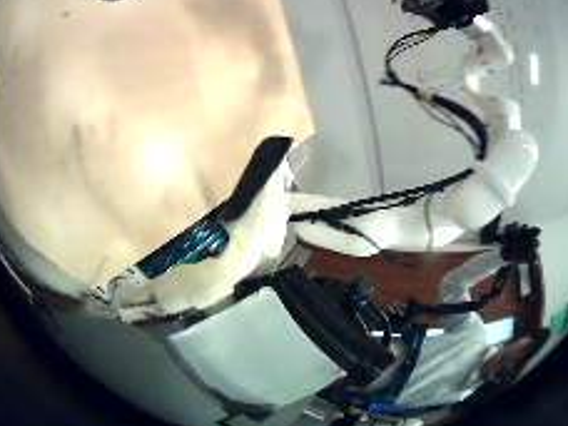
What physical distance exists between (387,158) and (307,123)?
0.688 m

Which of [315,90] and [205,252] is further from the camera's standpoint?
[315,90]

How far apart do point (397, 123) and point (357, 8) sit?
723mm

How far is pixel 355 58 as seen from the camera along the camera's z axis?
2.453 ft

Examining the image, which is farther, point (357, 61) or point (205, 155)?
point (357, 61)

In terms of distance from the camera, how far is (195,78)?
340 mm

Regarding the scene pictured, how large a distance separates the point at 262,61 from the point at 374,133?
2.824 feet

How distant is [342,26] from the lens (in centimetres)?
63.8

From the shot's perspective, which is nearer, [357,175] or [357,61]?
[357,61]

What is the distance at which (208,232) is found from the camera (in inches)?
21.77

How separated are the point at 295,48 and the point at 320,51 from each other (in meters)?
0.193

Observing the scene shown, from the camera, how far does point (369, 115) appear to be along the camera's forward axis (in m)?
0.958

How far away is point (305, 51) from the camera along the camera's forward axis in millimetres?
868

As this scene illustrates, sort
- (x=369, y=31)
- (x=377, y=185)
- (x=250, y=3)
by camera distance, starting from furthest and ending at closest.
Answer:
(x=377, y=185) → (x=369, y=31) → (x=250, y=3)

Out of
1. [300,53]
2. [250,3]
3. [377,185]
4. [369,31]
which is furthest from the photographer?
[377,185]

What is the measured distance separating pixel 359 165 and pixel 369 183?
0.520 ft

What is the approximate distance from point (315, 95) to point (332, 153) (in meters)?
0.443

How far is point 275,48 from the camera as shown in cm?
47.3

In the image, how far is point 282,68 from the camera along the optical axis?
52.7cm

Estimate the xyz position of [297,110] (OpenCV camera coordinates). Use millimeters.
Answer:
(48, -376, 643)

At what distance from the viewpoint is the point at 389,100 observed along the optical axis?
0.824 meters

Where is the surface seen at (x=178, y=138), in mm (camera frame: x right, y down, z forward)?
(-235, -137, 369)

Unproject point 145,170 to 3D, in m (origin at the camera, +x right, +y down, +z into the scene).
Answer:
(-0.279, -0.052, 0.342)
